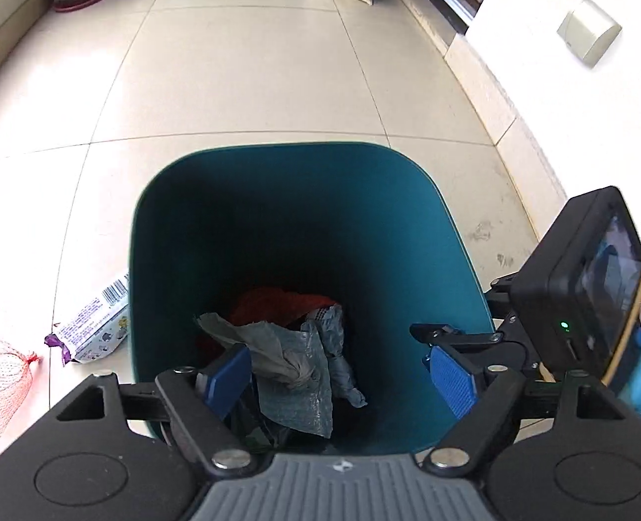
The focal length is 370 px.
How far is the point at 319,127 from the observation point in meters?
0.669

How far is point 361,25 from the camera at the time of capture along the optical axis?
0.905m

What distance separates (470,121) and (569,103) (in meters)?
0.271

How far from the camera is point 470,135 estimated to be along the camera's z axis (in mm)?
747

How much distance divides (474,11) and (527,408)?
139.3 centimetres

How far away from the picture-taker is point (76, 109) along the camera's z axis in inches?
23.61

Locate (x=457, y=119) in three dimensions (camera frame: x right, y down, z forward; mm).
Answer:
(312, -326, 765)

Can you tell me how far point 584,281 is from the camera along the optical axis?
0.124 meters

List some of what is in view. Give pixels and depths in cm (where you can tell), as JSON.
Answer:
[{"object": "printed wrapper", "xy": [95, 321], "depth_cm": 38.8}, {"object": "teal bin", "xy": [295, 207]}, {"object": "tiled floor", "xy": [245, 78], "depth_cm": 70.4}]

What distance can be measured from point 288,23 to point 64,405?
102.7 centimetres

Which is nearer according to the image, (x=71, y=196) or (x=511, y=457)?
(x=511, y=457)

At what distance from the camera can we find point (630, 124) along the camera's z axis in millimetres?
407

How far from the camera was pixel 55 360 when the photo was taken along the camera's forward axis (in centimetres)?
40.2

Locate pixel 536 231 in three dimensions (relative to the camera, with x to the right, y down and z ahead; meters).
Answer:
(0.426, -0.058, 0.639)

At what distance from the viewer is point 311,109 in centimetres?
68.9

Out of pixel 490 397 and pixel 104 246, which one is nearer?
pixel 490 397

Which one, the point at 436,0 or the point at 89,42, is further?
the point at 436,0

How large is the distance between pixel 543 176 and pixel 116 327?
756 mm
